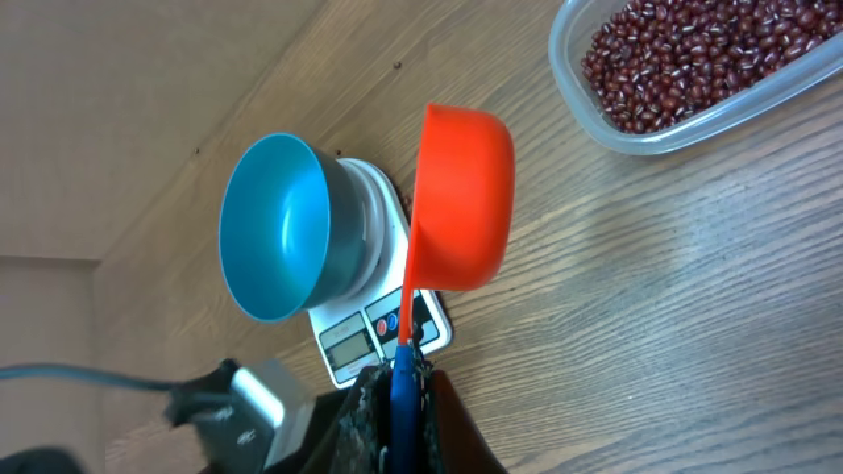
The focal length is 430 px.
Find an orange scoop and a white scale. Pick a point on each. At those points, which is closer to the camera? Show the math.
Orange scoop: pixel (464, 196), depth ≈ 11.5 cm
White scale: pixel (356, 320), depth ≈ 41.6 cm
Comparison: 11.5 < 41.6
Closer: orange scoop
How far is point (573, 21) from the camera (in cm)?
26.0
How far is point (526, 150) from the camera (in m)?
0.347
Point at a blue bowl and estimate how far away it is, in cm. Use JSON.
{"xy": [291, 216], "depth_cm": 45.3}
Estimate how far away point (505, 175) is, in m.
0.118
